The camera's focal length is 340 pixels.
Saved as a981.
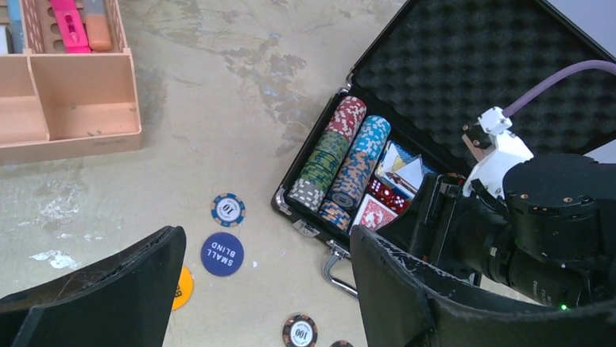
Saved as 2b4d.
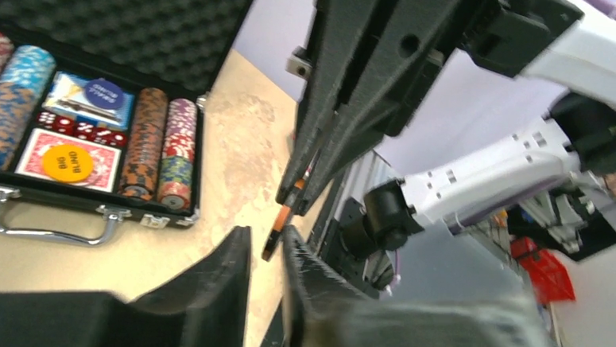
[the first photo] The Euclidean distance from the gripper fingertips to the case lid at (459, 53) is 382 millimeters.
